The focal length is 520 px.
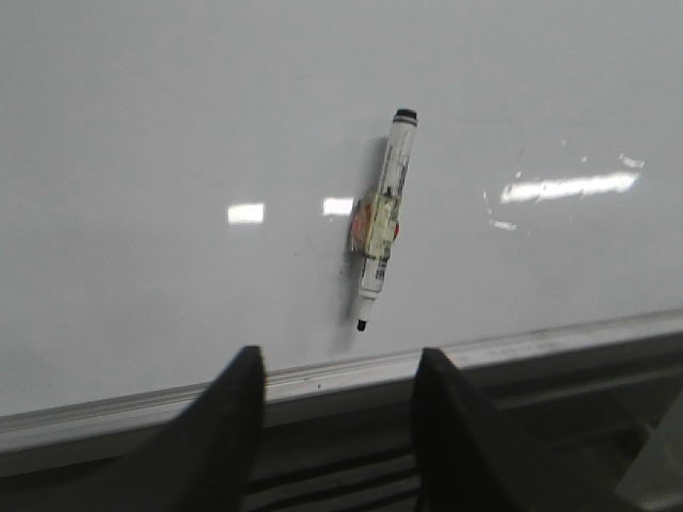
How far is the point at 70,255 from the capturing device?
0.947 ft

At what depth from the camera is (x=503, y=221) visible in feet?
1.189

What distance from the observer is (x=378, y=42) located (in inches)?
13.20

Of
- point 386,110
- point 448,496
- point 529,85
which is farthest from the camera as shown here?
point 529,85

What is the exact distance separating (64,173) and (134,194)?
0.037m

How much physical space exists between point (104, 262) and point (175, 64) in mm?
119

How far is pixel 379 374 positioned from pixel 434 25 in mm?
230

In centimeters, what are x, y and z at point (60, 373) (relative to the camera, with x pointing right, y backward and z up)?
(-15.4, -28.9, -7.6)

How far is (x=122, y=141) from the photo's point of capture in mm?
295

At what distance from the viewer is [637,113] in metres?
0.392

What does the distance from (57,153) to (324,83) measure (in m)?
0.157

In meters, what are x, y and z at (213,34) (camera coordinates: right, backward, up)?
(-0.075, -0.308, 0.116)

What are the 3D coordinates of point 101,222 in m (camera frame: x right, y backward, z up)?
(-0.133, -0.293, 0.007)

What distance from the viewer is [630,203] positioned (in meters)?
0.391

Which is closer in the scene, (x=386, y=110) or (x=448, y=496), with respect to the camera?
(x=448, y=496)

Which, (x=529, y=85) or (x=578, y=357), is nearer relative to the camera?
(x=529, y=85)

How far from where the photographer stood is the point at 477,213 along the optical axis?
357 mm

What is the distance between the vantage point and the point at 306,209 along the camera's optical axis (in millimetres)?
325

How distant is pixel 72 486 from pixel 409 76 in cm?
31.8

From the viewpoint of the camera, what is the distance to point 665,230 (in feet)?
1.311

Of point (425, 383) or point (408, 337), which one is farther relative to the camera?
point (408, 337)

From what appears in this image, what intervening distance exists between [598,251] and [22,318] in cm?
37.1

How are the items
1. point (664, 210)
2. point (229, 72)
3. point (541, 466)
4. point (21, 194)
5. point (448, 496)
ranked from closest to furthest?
point (541, 466)
point (448, 496)
point (21, 194)
point (229, 72)
point (664, 210)
